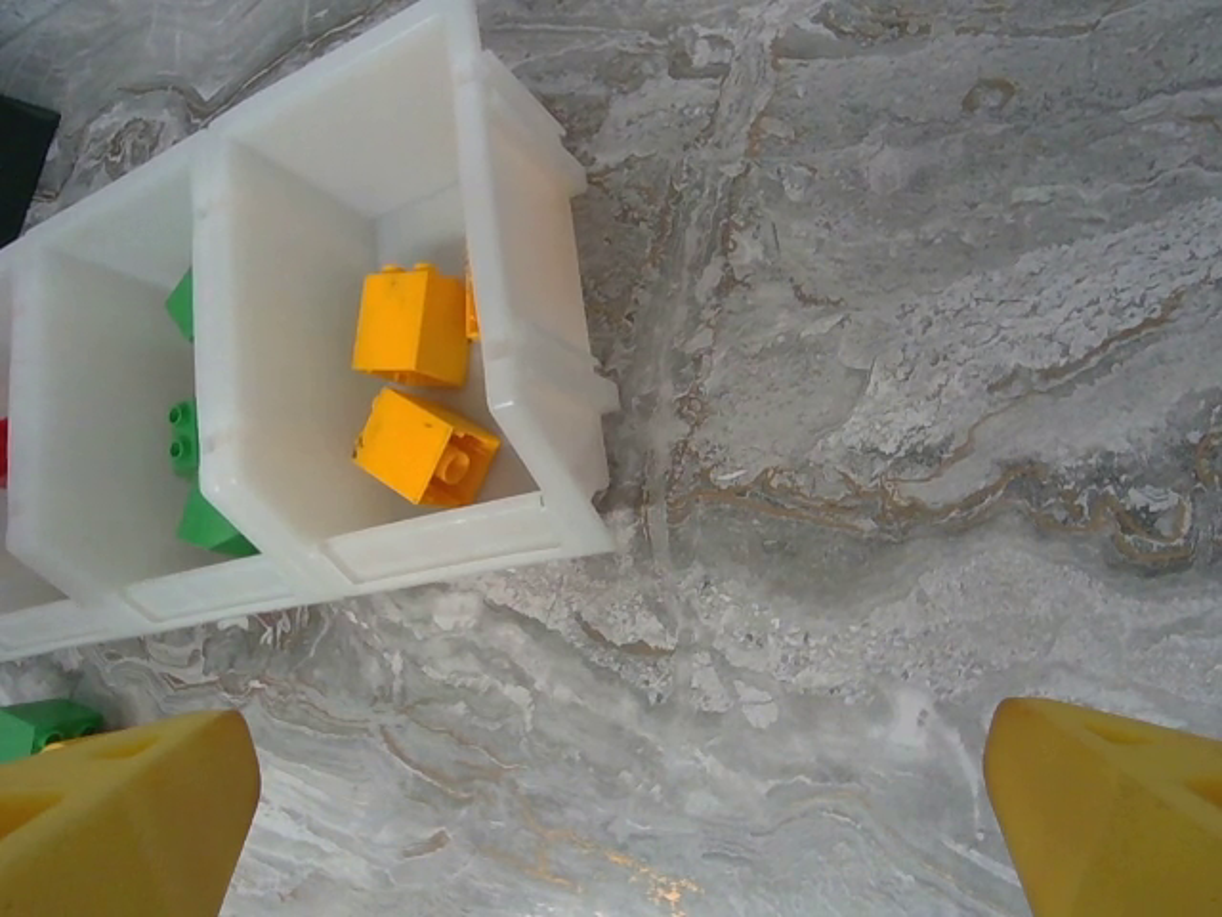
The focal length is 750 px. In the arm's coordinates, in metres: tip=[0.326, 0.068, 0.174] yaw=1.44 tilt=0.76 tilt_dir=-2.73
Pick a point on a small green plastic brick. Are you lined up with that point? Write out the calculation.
Small green plastic brick: pixel (41, 725)
Where the gripper would land if it went straight down: (843, 656)
Gap right in the picture ≈ -0.379 m
Gap up in the picture ≈ -0.037 m
Picture right, in the arm's axes = (cos(yaw), sin(yaw)) = (cos(1.44), sin(1.44)) = (0.130, 0.991)
Picture up, in the arm's axes = (-sin(yaw), cos(yaw)) = (-0.991, 0.130)
Move = gap right × picture right + gap up × picture up = -0.379 × (0.130, 0.991) + (-0.037) × (-0.991, 0.130) = (-0.013, -0.380) m
Goal = tip + move = (0.326, 0.068) + (-0.013, -0.380) = (0.313, -0.312) m
Distance to move = √((-0.013)² + (-0.380)²) = 0.380 m
Lined up (within 0.02 m)? 0.380 ≥ 0.02, so no
